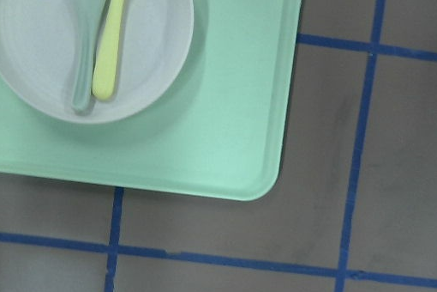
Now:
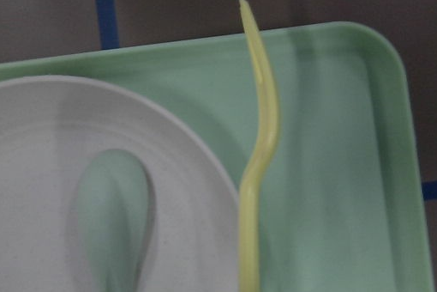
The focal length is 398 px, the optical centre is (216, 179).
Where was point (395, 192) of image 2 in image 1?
[283, 35]
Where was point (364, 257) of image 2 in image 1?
[258, 65]
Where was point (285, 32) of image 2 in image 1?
out of view
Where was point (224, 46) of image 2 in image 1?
out of view
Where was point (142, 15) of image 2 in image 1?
out of view
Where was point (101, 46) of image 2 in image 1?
out of view
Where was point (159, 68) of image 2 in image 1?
out of view
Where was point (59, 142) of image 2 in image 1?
out of view
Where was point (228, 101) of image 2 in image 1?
out of view
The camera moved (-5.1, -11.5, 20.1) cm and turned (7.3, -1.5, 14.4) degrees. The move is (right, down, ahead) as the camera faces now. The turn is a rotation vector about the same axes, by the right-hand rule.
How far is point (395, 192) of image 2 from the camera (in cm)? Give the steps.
Same point in image 1: (283, 35)
Lens distortion: small
Without the rotation = (283, 35) rotated by (-7.3, 1.5, -14.4) degrees = (260, 76)
Disparity in x = 260 - 395 = -135 px
Pixels from centre = 260 - 216 = 44 px
Depth = (focal length · move right - pixels from centre · move ahead) / disparity = (398 · (-5.1) - 44 · 20.1) / (-135) = (-2029.8 - 884.4) / (-135) = -2914.2 / (-135) = 21.6 cm
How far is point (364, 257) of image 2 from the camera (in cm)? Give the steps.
Same point in image 1: (258, 65)
Lens distortion: small
Without the rotation = (258, 65) rotated by (-7.3, 1.5, -14.4) degrees = (244, 110)
Disparity in y = 110 - 257 = -147 px
Pixels from centre = 110 - 179 = -69 px
Depth = (focal length · move down - pixels from centre · move ahead) / disparity = (398 · (-11.5) - (-69) · 20.1) / (-147) = (-4577 - (-1386.9)) / (-147) = -3190.1 / (-147) = 21.7 cm
